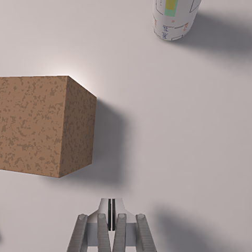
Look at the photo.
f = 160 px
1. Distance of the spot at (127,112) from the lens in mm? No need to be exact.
That's 232 mm.
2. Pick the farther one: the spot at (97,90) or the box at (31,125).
The spot at (97,90) is further away.
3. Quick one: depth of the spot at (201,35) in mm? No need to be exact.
It's roughly 225 mm from the lens.
